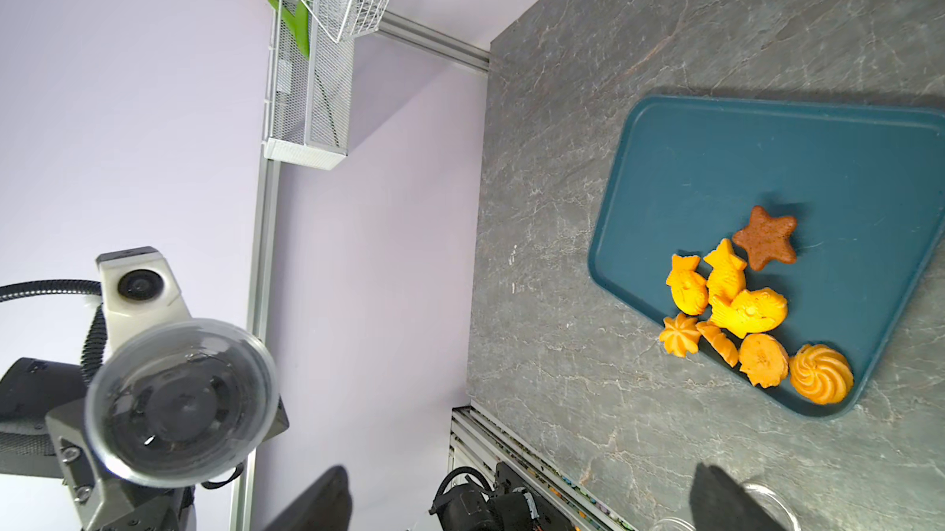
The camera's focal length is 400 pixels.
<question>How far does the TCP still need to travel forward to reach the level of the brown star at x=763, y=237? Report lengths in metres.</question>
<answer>0.252 metres</answer>
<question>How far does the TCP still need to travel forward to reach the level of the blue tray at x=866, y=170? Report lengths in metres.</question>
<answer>0.233 metres</answer>
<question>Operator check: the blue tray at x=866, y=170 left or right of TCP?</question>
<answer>Right</answer>
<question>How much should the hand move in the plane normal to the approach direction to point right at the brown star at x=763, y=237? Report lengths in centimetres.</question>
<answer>Right by 20.4 centimetres; down by 4.3 centimetres</answer>
